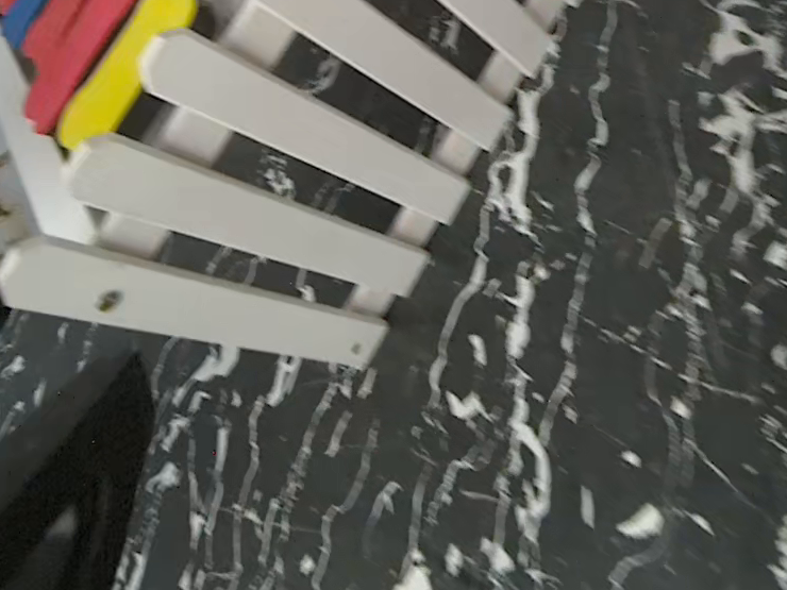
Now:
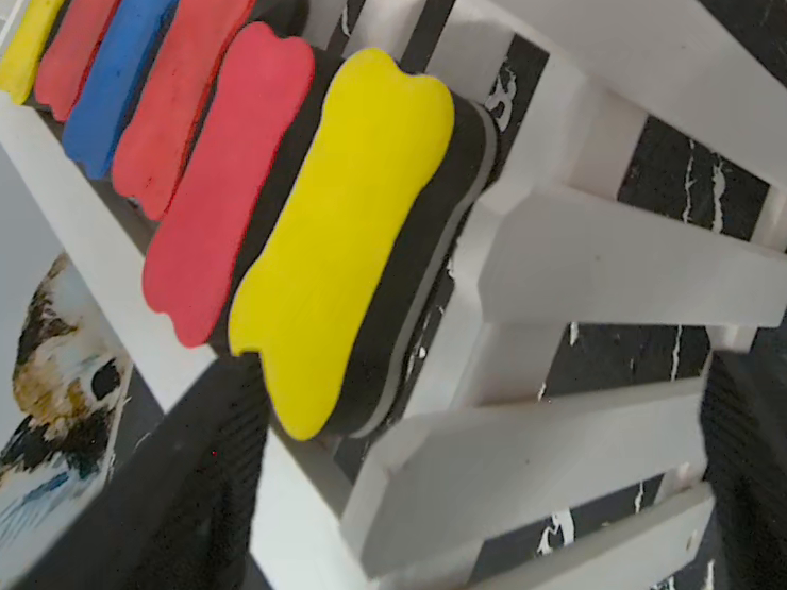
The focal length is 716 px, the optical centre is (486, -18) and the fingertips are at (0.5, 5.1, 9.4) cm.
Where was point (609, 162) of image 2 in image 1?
[263, 46]
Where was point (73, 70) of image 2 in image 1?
out of view
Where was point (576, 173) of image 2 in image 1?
[236, 44]
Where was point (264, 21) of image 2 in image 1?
out of view
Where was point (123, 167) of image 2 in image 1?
[30, 41]
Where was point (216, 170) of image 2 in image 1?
[77, 41]
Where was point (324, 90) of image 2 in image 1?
out of view
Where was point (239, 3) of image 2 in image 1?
out of view
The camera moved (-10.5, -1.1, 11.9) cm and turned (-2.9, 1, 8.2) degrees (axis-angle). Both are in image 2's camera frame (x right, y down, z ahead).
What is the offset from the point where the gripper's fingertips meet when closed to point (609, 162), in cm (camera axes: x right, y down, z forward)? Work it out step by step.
Same point in image 1: (263, 46)
Lens distortion: small
With the camera's turn undone = (263, 46) rotated by (2.9, -1, -8.2) degrees = (259, 42)
Shift in x = 259 - 609 = -350 px
Pixels from centre = 259 - 486 = -227 px
Depth = (focal length * move right - pixels from centre * move ahead) / shift = (716 * (-10.5) - (-227) * 11.9) / (-350) = (-7518 - (-2701.3)) / (-350) = -4816.7 / (-350) = 13.8 cm
Right of the camera: about 2.4 cm
Down from the camera: about 3.2 cm
Offset = (right, down, depth) - fingertips = (2.4, 3.2, 13.8) - (0.5, 5.1, 9.4) = (1.9, -1.9, 4.4) cm
Between the fingers? no
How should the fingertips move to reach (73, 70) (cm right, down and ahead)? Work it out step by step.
Same point in image 1: out of view, so can't triangulate
Depth: about 26.4 cm
Right of the camera: about -15.2 cm
Down from the camera: about 3.0 cm
Offset = (right, down, depth) - fingertips = (-15.2, 3.0, 26.4) - (0.5, 5.1, 9.4) = (-15.7, -2.1, 17.0) cm
Between the fingers? no
